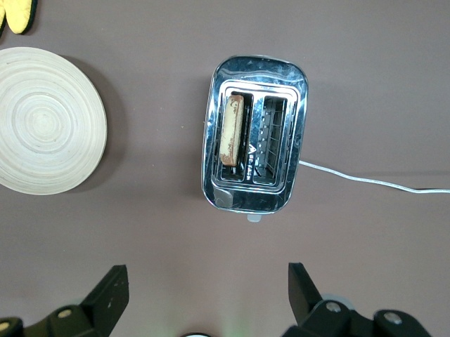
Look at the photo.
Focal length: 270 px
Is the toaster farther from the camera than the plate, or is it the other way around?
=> plate
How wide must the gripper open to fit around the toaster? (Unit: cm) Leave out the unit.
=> 15.4
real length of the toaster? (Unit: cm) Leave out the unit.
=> 24.8
